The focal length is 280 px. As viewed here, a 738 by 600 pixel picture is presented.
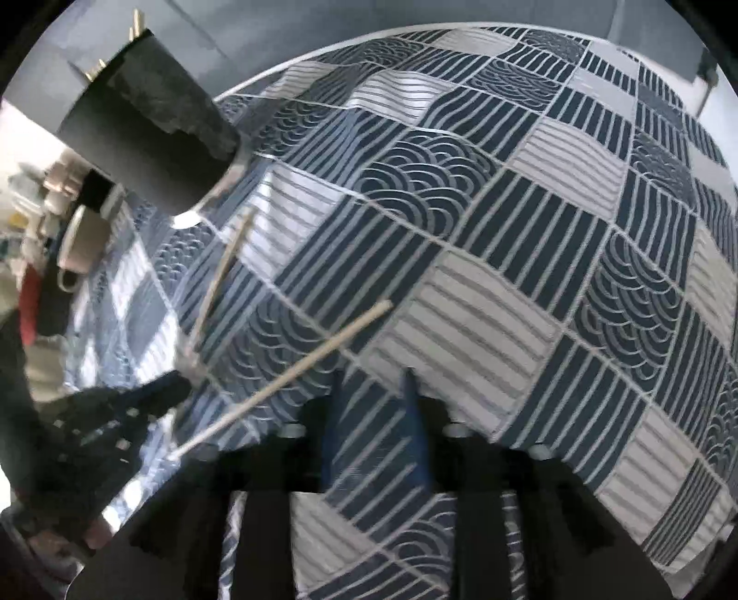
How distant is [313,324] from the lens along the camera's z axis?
5.95 inches

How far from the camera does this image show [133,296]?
0.22 meters

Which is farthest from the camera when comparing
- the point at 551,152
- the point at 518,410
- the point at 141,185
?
the point at 141,185

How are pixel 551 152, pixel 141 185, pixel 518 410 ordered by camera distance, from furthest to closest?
1. pixel 141 185
2. pixel 551 152
3. pixel 518 410

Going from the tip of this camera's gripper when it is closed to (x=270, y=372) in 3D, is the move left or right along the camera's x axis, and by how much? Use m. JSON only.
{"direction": "left", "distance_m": 0.056}

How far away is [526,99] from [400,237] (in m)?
0.17

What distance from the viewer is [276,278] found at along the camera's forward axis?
0.546 feet

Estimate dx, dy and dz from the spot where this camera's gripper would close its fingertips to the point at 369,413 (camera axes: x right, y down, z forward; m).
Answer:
(0.000, 0.015, 0.002)

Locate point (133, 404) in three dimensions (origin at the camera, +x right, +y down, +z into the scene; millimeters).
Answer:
(-143, 59, 121)

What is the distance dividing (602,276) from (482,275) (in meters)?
0.07

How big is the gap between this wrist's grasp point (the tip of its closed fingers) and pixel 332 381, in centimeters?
2.2

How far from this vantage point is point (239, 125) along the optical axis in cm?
24.2

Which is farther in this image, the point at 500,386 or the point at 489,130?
the point at 489,130

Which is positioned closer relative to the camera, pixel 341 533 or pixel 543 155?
pixel 341 533

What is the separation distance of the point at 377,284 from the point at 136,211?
1.172 feet

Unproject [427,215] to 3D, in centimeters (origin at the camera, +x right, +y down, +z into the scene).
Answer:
(3.3, -5.1, 14.9)

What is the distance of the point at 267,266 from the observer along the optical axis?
171mm

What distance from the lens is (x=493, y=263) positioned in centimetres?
13.3

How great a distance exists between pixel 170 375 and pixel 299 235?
0.431ft

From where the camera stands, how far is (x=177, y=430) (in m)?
0.16

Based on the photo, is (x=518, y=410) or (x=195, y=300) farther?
(x=195, y=300)

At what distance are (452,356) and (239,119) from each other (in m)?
0.32

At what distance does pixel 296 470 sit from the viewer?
0.07m

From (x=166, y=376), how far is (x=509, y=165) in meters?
0.26

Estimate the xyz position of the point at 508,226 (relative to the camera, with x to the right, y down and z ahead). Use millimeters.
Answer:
(75, -43, 135)

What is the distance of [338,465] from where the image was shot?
0.418 feet

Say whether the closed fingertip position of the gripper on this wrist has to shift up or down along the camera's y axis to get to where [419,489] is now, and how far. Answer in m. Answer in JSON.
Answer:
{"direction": "down", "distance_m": 0.050}
